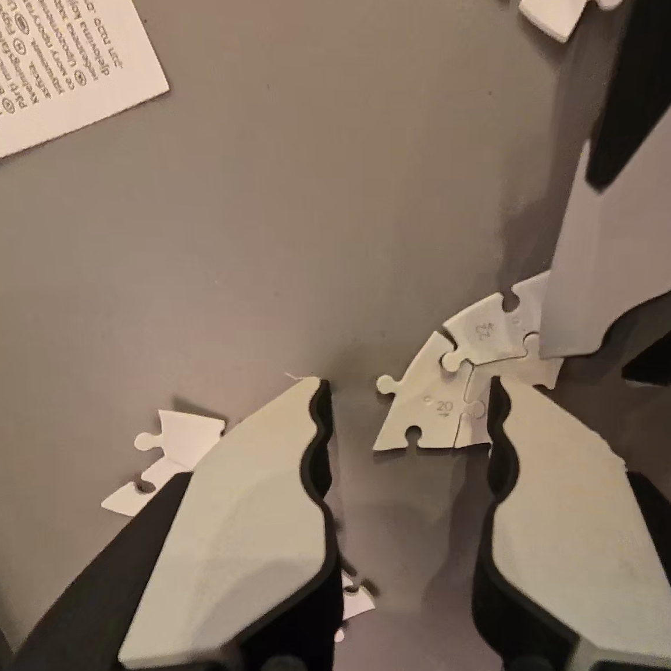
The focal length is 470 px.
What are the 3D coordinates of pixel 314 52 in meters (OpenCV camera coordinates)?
(-0.003, -0.066, 0.128)

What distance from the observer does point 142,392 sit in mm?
155

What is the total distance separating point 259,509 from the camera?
0.268 ft

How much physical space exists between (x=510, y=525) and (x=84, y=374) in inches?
5.30

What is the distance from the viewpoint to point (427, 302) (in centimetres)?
13.8

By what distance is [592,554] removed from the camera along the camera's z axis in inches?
2.49

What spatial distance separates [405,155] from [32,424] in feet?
0.457

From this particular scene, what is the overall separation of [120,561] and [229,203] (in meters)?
0.095

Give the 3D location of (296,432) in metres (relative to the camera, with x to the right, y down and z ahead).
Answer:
(-0.008, 0.022, 0.102)

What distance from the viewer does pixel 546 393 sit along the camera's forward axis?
13.9 cm

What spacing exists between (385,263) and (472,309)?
2.8cm

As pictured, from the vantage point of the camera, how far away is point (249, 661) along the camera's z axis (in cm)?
5.9

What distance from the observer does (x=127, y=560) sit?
7.4cm

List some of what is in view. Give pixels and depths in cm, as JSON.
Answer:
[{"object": "grey table", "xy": [275, 174], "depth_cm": 13.6}]

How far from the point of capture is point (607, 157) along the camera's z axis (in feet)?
0.220
